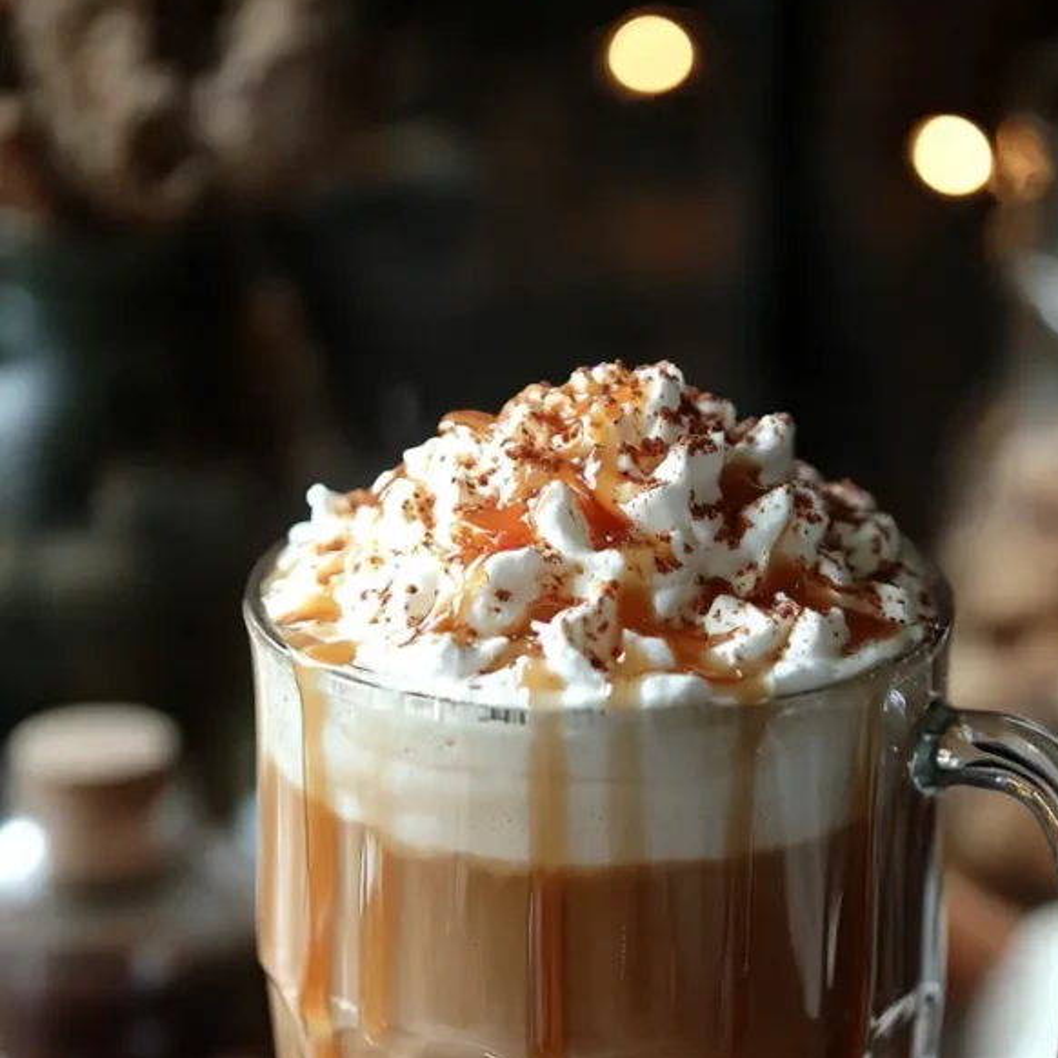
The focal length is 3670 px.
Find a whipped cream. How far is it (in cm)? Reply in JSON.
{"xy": [600, 553], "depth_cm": 42.9}
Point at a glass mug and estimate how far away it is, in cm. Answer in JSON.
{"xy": [628, 1053], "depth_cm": 43.8}
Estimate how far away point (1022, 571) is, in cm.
65.6
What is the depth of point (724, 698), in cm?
42.2
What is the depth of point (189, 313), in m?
0.669
